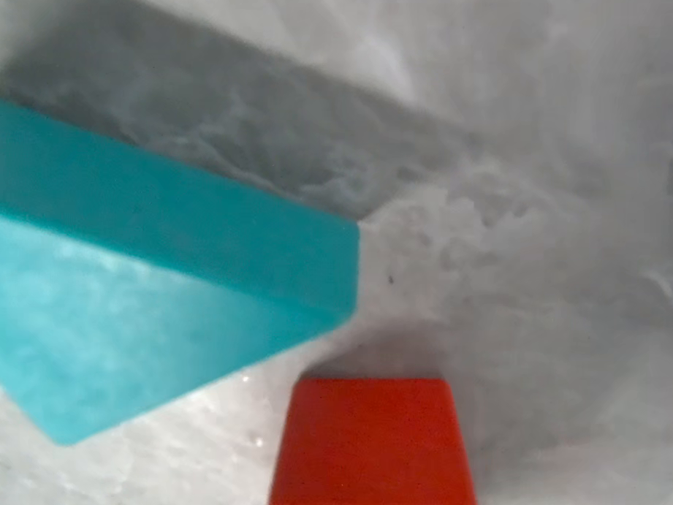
Give me the depth of the surface at (504, 29). (in inches) A rough figure will do.
3 inches.

i need the depth for the surface at (527, 256)
(in inches) A rough figure will do.
3 inches.

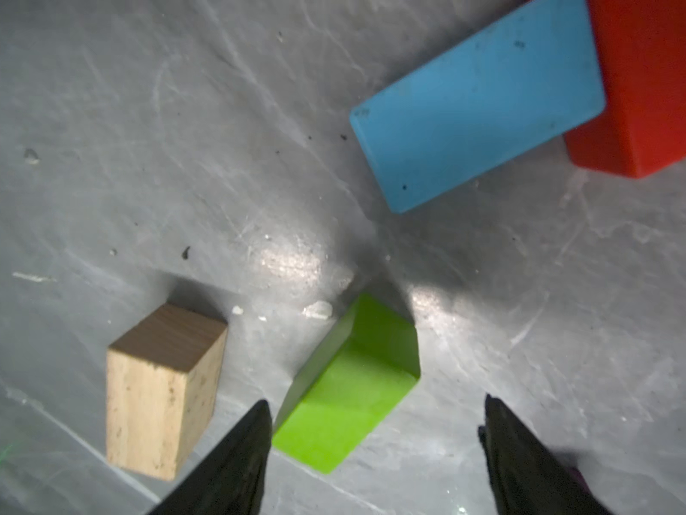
Give me the depth of the natural-wood block located at (160, 388). (in inches) A rough figure will do.
4 inches.

i need the depth for the green block located at (347, 388)
(in inches) A rough figure will do.
4 inches.

